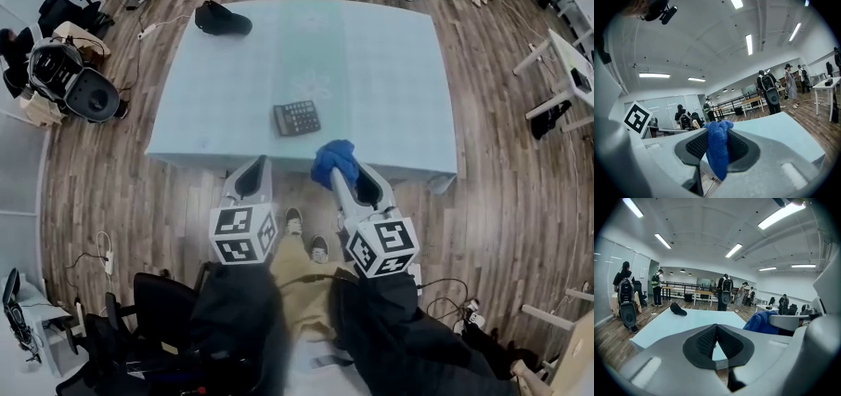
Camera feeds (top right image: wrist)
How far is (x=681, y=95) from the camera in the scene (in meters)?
3.175

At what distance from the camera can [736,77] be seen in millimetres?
3668

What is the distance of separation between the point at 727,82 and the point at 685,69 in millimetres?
2823

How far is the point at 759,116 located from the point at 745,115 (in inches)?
27.90

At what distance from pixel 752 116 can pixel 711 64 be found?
371.7 cm

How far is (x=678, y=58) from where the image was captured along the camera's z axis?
78.81 inches

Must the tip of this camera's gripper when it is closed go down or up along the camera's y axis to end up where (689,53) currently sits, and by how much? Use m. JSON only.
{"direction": "up", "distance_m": 2.112}

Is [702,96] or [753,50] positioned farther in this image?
[702,96]

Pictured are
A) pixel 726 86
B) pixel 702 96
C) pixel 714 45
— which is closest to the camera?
pixel 714 45

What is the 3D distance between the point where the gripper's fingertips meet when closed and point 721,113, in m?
4.028

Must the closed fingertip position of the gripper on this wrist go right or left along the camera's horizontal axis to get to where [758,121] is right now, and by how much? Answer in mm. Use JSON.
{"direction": "right", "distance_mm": 560}

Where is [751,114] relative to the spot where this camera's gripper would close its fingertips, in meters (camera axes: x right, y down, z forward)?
(1.648, 0.745, 2.589)

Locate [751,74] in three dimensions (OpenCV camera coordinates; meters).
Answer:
(2.011, -1.585, 3.198)

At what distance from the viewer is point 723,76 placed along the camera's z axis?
4.083m

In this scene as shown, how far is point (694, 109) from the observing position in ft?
11.769

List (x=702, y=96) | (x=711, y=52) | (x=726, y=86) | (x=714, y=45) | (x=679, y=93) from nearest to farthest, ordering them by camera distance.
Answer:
(x=714, y=45) → (x=711, y=52) → (x=679, y=93) → (x=726, y=86) → (x=702, y=96)

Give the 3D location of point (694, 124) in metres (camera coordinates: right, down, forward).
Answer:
(-1.056, 1.104, 2.273)

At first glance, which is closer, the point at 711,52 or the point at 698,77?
the point at 711,52

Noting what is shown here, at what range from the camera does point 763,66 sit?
9.002ft

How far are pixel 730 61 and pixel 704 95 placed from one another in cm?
333.3

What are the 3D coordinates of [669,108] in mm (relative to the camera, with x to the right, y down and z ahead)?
(-2484, 473, 2372)

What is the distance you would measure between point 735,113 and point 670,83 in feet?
15.004

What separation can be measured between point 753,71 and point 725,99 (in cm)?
396.7

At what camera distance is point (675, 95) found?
2837 mm

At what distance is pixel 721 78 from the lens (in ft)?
13.696

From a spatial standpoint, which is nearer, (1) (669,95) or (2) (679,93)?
(1) (669,95)

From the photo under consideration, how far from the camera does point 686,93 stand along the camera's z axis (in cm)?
348.1
